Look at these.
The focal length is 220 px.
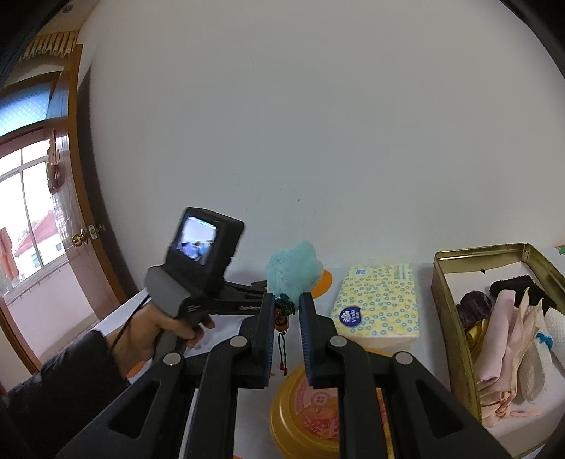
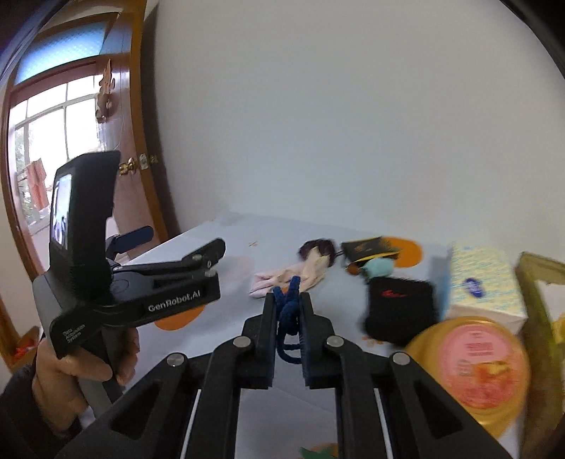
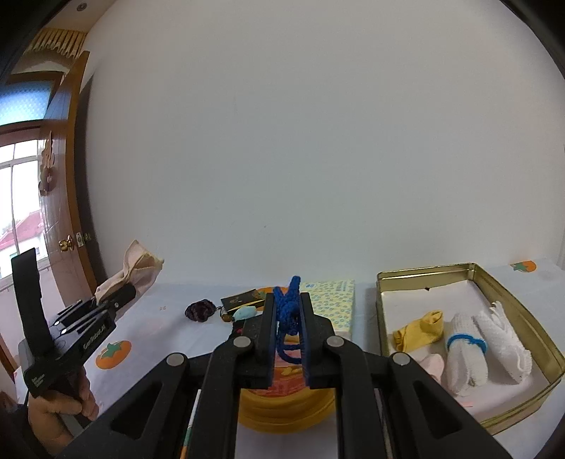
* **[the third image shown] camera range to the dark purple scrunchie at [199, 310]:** 0.360 metres.
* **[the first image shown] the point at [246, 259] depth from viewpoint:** 0.468 metres.
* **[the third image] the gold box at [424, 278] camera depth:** 0.316 metres.
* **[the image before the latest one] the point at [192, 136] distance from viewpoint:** 0.556 metres.
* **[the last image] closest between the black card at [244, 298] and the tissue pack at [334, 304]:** The tissue pack.
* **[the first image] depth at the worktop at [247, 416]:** 0.157 metres.
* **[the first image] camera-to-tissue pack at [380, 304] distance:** 0.195 metres.
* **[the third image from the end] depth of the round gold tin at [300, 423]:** 0.104 metres.
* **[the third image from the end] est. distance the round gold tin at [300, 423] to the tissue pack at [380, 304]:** 0.137 metres.
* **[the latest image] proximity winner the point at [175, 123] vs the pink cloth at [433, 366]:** The pink cloth at [433, 366].
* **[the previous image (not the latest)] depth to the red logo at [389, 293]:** 0.199 metres.
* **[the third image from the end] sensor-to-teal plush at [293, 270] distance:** 0.121 metres.
